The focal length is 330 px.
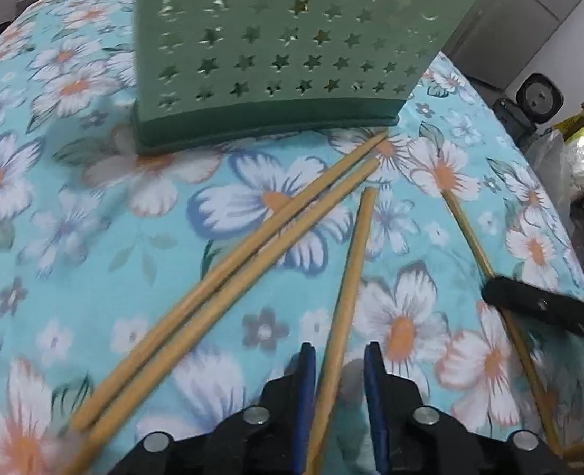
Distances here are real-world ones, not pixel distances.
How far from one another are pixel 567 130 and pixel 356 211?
5.880 ft

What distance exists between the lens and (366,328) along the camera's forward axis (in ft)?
0.437

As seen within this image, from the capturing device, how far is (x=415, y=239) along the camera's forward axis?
0.167 metres

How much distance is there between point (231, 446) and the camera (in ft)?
0.208

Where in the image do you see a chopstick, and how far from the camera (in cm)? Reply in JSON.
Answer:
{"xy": [346, 291], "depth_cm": 13.8}

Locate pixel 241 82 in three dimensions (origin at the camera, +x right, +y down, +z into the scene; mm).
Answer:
(-27, -78, 149)

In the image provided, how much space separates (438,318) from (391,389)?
0.242 feet

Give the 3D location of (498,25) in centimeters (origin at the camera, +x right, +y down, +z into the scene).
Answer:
(108.9, -126.7, 127.6)

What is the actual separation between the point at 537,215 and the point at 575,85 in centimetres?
205.4

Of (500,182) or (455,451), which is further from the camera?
(500,182)

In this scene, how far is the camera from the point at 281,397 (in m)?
0.085

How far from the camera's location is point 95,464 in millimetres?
80

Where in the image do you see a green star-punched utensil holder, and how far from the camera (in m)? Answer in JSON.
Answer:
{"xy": [282, 27], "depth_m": 0.128}

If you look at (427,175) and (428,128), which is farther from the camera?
(428,128)

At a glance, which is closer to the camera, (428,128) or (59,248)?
(59,248)

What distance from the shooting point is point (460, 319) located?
0.482 ft

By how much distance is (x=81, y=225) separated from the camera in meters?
0.126

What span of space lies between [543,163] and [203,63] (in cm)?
132.2

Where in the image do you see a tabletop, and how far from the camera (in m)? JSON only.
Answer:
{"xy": [71, 217], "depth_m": 0.126}

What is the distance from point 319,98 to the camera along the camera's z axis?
0.180m
